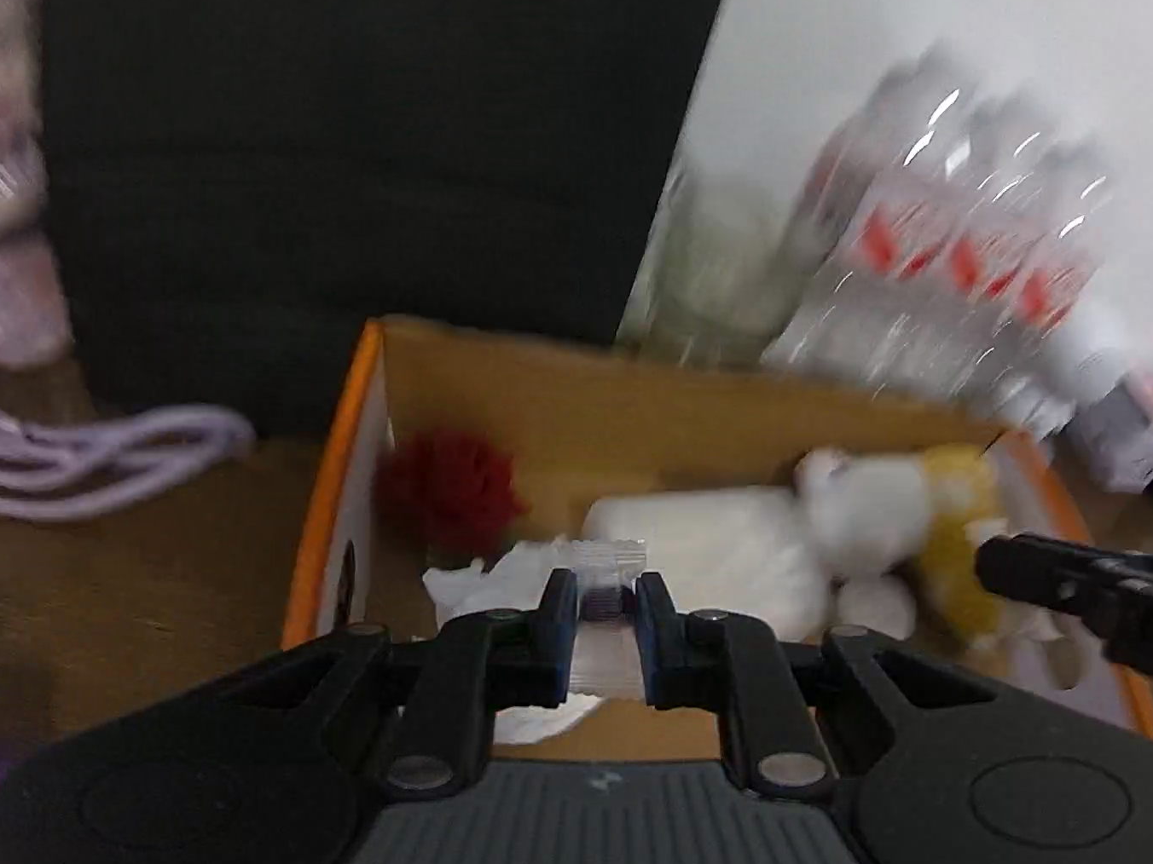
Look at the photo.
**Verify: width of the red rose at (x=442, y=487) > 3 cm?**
yes

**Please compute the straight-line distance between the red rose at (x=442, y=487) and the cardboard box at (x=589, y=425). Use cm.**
6.9 cm

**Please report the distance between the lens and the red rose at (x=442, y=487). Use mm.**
231 mm

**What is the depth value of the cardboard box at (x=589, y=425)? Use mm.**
267 mm

